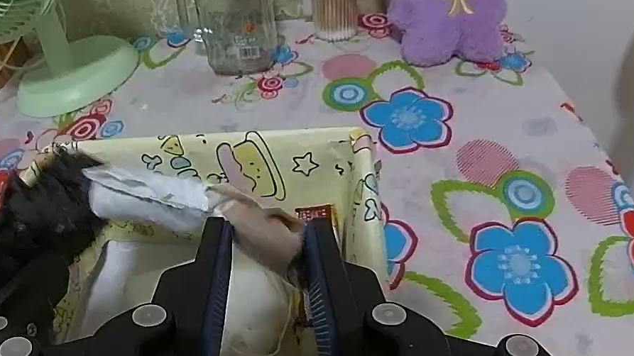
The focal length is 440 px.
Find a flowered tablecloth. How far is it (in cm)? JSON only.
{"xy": [483, 147], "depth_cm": 33.0}
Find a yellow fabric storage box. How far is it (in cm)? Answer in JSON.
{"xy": [270, 161], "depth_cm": 23.1}
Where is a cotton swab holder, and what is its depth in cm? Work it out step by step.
Pixel: (335, 8)
Edges: (311, 2), (357, 10)
Span in pixels = sqrt((357 - 311)^2 + (10 - 2)^2) = 47 px
Real span ≈ 5.4 cm
Depth = focal length * real span / span in pixels = 440 * 5.4 / 47 = 50.6 cm
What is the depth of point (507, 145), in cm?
32.5
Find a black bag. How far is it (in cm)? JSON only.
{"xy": [50, 203], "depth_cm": 14.5}
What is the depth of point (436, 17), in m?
0.409
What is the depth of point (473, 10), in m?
0.402
